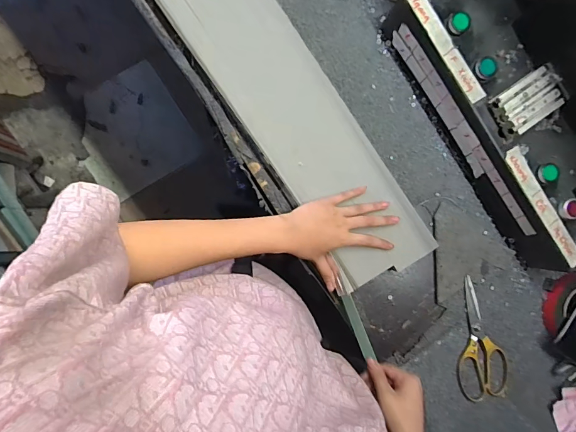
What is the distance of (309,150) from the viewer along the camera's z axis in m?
0.548

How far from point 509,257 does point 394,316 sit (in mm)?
215

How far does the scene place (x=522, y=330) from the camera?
1.979 feet

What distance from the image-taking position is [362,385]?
371mm

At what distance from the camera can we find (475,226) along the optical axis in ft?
1.963

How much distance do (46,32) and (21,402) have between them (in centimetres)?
170.3

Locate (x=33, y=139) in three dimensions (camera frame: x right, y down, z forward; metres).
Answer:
(-0.919, -0.275, 1.402)

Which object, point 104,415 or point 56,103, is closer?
point 104,415

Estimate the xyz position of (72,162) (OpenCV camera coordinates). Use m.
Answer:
(-0.798, -0.196, 1.430)

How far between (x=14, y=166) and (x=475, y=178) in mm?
1310

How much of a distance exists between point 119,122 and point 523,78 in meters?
1.391

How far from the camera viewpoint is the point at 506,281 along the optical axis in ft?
1.973

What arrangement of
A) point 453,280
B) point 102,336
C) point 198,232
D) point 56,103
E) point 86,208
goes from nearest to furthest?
point 102,336 → point 86,208 → point 198,232 → point 453,280 → point 56,103

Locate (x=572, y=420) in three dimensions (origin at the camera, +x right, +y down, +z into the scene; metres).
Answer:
(0.484, 0.348, 0.601)

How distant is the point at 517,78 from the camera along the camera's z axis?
1.647 ft

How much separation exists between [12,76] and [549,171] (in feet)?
5.525

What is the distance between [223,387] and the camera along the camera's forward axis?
0.221m

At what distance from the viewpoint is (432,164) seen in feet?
1.924

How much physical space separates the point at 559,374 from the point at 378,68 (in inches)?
23.02

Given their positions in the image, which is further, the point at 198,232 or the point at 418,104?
the point at 418,104

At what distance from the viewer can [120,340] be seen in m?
0.222

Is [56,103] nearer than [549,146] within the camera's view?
No

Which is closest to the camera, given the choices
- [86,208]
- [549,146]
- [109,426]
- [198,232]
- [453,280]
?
[109,426]
